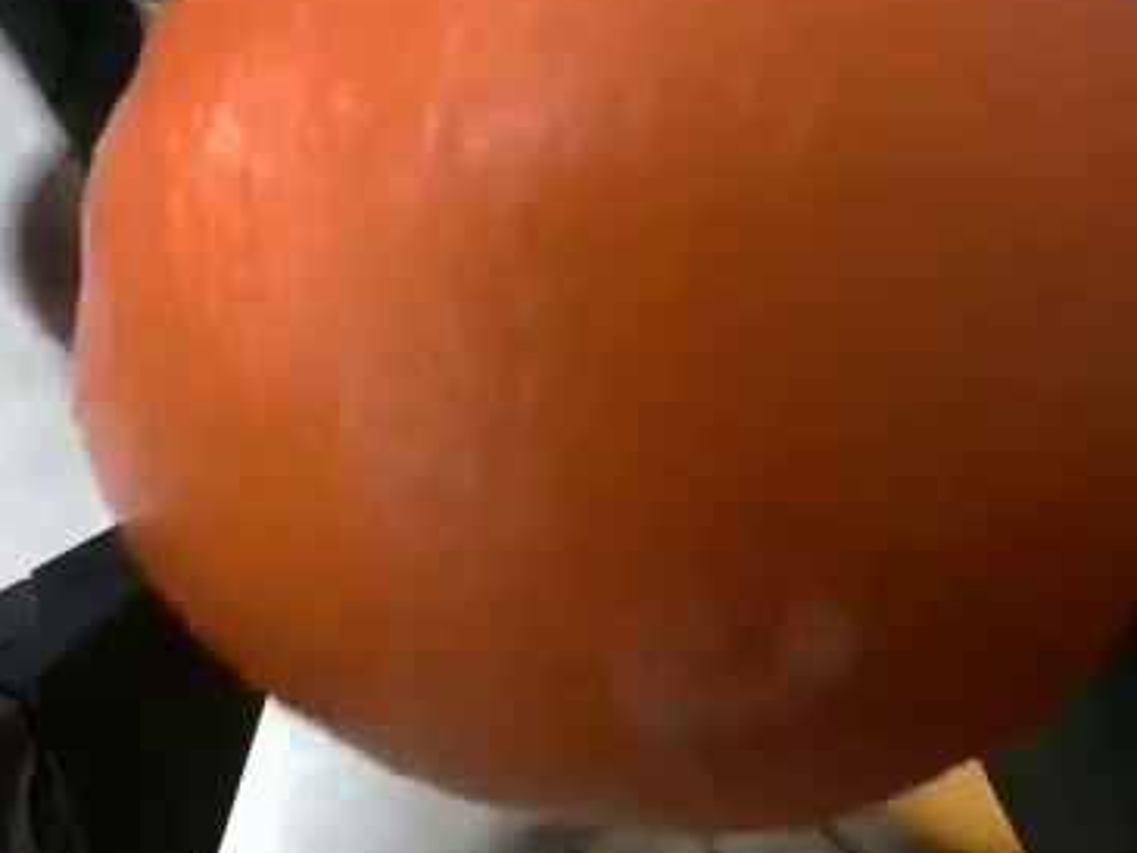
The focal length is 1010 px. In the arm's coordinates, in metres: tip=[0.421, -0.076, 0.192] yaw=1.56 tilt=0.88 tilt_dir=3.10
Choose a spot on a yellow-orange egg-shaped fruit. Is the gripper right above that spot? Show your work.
Yellow-orange egg-shaped fruit: at (671, 300)
Where the gripper would land: (591, 499)
Gap right in the image ≈ -0.001 m
Gap up in the image ≈ -0.006 m (measured in the arm's xy plane; from this camera angle, the point appears above the landing spot)
Image right, in the arm's axes = (cos(yaw), sin(yaw)) = (cos(1.56), sin(1.56)) = (0.011, 1.000)
Image up, in the arm's axes = (-sin(yaw), cos(yaw)) = (-1.000, 0.011)
Move = gap right * image right + gap up * image up = -0.001 * (0.011, 1.000) + (-0.006) * (-1.000, 0.011) = (0.006, -0.001) m
Target = tip + move = (0.421, -0.076) + (0.006, -0.001) = (0.427, -0.077) m
Length of the move = sqrt(0.006^2 + (-0.001)^2) = 0.006 m
Lined up (within 0.02 m)? 0.006 < 0.02, so yes
